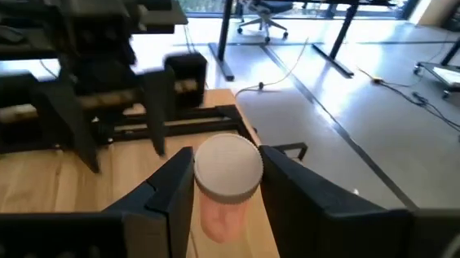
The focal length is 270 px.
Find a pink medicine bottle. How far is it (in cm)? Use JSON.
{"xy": [228, 160], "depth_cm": 9.7}
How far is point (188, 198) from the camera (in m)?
0.087
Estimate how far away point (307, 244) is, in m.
0.066
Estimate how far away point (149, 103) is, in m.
0.215
